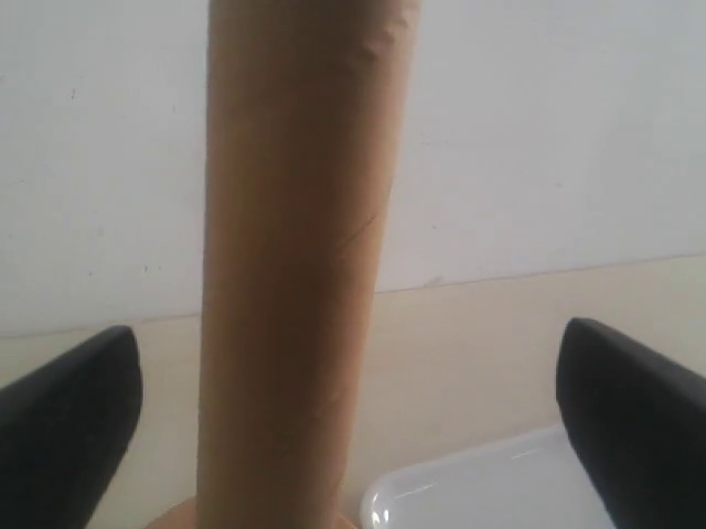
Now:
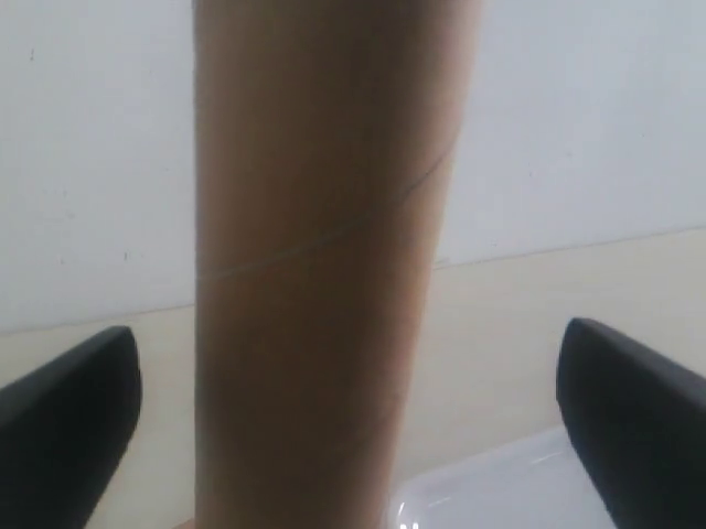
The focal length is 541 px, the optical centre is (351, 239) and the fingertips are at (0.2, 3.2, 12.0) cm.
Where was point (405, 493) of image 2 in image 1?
[381, 484]
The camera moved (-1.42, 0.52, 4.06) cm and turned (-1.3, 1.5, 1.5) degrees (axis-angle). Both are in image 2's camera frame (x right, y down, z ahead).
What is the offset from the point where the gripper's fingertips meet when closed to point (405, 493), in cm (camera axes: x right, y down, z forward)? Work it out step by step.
Match in image 1: (381, 484)
Lens distortion: small
Corrected for the turn = (381, 484) rotated by (1.3, -1.5, -1.5) degrees = (373, 468)
Parallax in x = 373 - 405 = -32 px
Pixels from centre = 373 - 351 = 22 px
Depth = (focal length * move right - pixels from centre * move ahead) / parallax = (541 * (-1.42) - 22 * 4.06) / (-32) = (-768.22 - 89.32) / (-32) = -857.54 / (-32) = 26.8 cm
Right of the camera ~ 2.7 cm
Down from the camera ~ 12.4 cm
Offset = (right, down, depth) - fingertips = (2.7, 12.4, 26.8) - (0.2, 3.2, 12.0) = (2.5, 9.2, 14.8) cm
Between the fingers? no
